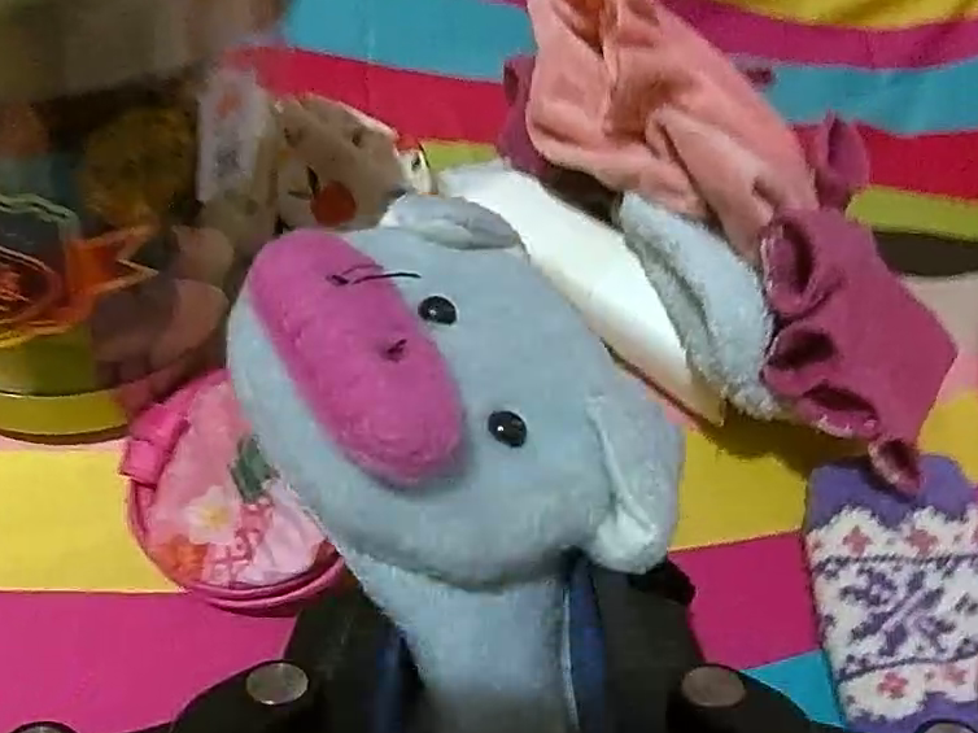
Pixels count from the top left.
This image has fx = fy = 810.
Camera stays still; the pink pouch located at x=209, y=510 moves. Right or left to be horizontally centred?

right

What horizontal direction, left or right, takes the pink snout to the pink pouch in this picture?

left

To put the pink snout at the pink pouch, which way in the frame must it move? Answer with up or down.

down

